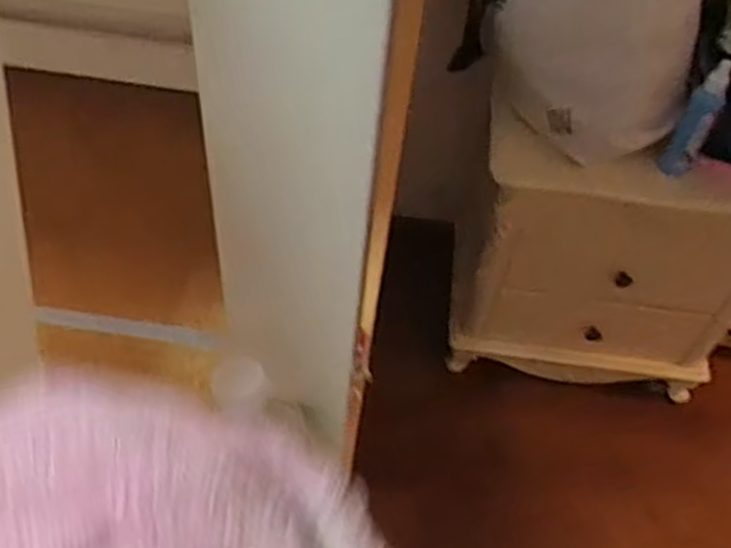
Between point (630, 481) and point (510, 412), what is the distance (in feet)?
0.858

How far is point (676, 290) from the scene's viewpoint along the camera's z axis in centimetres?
135.8

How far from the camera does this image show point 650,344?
1485 mm

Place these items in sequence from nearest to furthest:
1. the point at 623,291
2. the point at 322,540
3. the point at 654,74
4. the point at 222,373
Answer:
the point at 322,540 < the point at 222,373 < the point at 654,74 < the point at 623,291

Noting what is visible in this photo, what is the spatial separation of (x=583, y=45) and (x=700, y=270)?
0.434 meters

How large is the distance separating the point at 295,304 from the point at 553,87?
941mm

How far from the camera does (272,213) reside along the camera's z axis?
0.365 metres

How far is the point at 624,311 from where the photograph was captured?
4.562 feet

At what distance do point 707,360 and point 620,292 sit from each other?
32.3 centimetres

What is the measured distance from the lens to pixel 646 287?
1.326 m

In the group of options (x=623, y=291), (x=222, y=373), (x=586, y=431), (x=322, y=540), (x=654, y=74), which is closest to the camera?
(x=322, y=540)

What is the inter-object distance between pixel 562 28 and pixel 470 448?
2.685 ft

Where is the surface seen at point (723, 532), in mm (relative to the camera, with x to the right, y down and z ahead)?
(712, 515, 1475)

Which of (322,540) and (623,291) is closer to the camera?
(322,540)

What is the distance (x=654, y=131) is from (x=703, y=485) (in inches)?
29.69

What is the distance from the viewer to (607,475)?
4.695 ft

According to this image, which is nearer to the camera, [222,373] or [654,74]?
[222,373]

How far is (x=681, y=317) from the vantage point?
1.421 m

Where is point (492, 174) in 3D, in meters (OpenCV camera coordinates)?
(0.214, -0.165, 1.301)

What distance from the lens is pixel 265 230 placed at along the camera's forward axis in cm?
37.3

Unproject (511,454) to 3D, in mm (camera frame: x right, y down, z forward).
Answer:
(294, 363, 1494)

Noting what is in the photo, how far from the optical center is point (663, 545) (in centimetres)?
133.3
